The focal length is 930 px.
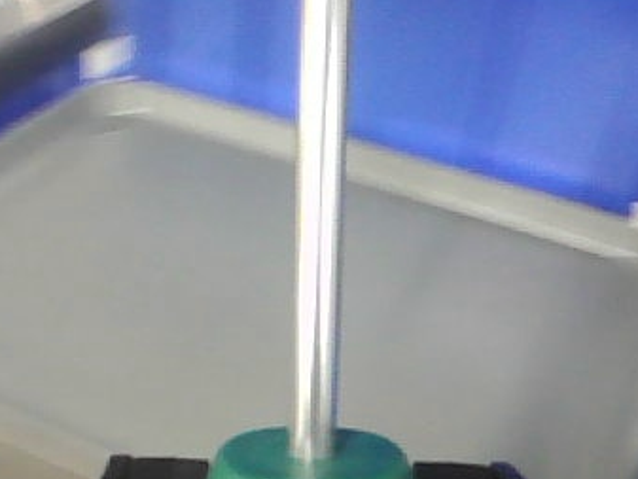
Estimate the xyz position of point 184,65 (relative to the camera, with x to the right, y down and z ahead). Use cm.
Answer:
(-7.6, -9.8, 53.8)

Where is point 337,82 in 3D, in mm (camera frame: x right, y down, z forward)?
(2, -18, 111)

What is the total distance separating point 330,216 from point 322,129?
0.010m

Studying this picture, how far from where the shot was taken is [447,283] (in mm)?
444

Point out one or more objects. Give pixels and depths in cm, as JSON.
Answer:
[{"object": "blue bin", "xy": [506, 29], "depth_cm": 44.5}]

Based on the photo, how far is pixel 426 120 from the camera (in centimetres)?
48.9

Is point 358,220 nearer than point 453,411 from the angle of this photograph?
No

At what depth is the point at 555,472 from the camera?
35.9 cm

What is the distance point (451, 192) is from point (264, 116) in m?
0.115

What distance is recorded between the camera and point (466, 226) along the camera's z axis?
48.2 cm

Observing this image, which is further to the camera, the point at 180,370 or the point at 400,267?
the point at 400,267

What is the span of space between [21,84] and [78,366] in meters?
0.278

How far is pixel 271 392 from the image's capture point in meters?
0.380

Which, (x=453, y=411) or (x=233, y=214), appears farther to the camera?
(x=233, y=214)

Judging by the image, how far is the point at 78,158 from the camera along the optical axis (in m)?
0.506

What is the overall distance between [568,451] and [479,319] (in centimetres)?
7.9

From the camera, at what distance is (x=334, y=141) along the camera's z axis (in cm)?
11.0

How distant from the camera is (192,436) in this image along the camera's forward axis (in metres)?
0.358
